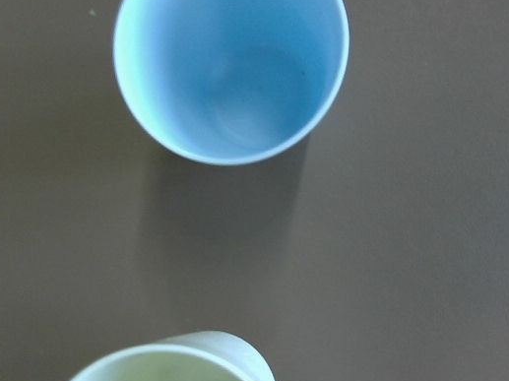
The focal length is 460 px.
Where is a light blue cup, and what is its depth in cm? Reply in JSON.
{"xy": [231, 42], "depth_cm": 22.2}
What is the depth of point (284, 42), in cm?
21.9
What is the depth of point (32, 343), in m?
0.251
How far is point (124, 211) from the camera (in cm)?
24.2
